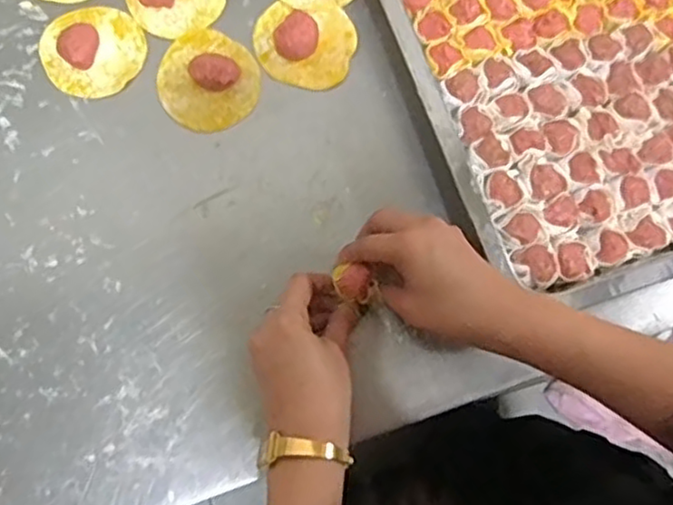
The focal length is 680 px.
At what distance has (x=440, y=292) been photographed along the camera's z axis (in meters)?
0.43

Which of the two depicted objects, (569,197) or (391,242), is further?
(569,197)

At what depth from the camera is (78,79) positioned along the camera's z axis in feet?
1.74

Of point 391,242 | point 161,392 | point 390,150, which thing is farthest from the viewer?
point 390,150

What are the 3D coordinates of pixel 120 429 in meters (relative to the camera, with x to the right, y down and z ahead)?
(-0.153, 0.124, 0.481)

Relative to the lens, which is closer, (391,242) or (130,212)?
(391,242)

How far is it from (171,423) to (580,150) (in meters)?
0.36

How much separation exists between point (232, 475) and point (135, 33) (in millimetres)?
354

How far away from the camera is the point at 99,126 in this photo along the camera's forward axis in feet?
1.72

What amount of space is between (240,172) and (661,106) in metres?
0.32

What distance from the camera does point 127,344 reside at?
49.3cm

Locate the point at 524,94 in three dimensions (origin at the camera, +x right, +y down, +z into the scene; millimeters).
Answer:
(142, -120, 518)

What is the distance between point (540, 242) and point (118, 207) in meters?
0.32

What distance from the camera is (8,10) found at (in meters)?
0.54

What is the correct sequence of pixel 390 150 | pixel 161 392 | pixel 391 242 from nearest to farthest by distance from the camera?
pixel 391 242
pixel 161 392
pixel 390 150

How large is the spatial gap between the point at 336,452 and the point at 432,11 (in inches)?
13.31

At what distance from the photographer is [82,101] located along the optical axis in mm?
527

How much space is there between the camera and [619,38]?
0.53 metres

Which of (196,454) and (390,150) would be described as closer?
(196,454)

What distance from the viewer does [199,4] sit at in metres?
0.55

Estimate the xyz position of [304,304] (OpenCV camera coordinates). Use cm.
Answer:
(-2.2, 3.3, 45.0)

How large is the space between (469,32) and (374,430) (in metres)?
0.31

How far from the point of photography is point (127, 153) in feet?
1.71
